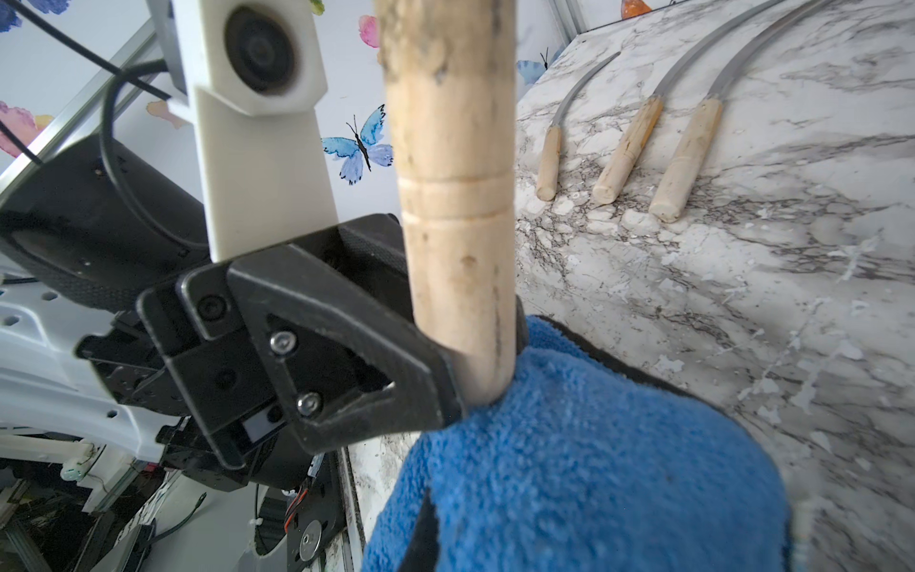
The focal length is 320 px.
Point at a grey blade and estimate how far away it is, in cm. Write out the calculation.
Position in the image: (573, 92)
Endpoints: (551, 121), (608, 57)
Size in pixels = √((608 - 551)² + (121 - 57)²) = 86 px
Actual size ≈ 13.4 cm
Depth = focal length · actual size / size in pixels = 320 · 13.4 / 86 = 49.9 cm
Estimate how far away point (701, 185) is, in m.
0.272
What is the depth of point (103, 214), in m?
0.123
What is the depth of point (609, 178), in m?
0.311
